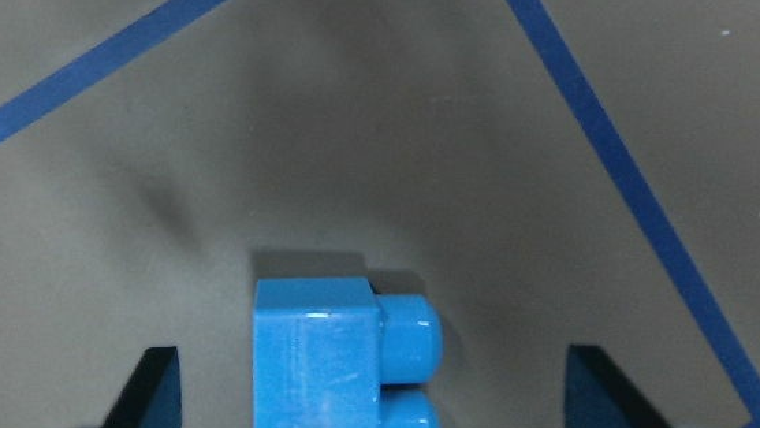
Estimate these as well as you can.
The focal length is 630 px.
I need to move sideways to line up with the blue block at column 334, row 341, and the move is 1 cm to the left.
